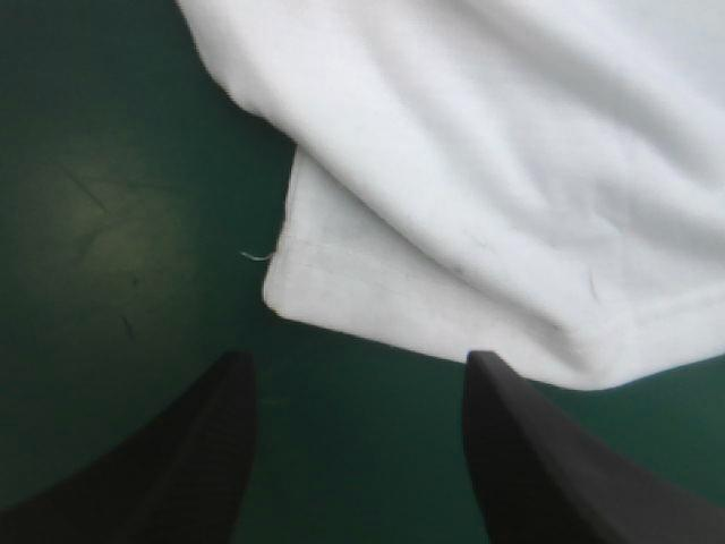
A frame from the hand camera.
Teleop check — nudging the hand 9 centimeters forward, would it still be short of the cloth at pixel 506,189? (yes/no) no
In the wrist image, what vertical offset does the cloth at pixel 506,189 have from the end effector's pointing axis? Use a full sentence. For the arm to point straight at the cloth at pixel 506,189, its up/down shift in the gripper's own frame is 2.9 centimeters up.
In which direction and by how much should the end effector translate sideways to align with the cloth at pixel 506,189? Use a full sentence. The off-center distance of the cloth at pixel 506,189 from the gripper centerline is 4.2 centimeters right.
